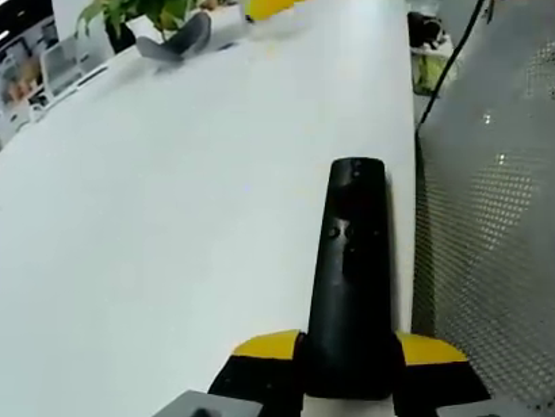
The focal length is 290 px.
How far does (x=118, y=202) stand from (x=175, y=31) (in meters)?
0.510

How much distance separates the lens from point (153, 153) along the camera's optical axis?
0.281 metres

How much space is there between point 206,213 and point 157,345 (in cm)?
10.0

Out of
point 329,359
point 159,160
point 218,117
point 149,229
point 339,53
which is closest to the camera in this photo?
point 329,359

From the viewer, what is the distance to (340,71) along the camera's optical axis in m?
0.346

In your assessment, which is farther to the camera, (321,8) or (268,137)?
(321,8)

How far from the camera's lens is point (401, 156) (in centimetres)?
20.4

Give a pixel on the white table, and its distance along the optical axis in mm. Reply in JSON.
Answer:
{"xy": [148, 234], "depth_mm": 203}

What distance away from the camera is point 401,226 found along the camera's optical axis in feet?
0.524

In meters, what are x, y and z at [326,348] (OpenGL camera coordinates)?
(0.017, -0.057, -0.106)

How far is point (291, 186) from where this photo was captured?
8.19 inches

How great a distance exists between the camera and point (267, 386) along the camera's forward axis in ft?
0.239

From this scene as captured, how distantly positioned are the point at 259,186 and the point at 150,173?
119 mm

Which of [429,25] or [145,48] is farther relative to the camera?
[429,25]

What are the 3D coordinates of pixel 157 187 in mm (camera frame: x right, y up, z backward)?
(-108, 16, -239)

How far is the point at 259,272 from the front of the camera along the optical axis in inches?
6.48

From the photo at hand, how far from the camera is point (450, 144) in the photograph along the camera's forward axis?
16.6 cm

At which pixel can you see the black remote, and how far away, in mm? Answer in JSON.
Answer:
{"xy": [351, 283], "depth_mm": 121}

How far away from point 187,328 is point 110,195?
17.0 cm
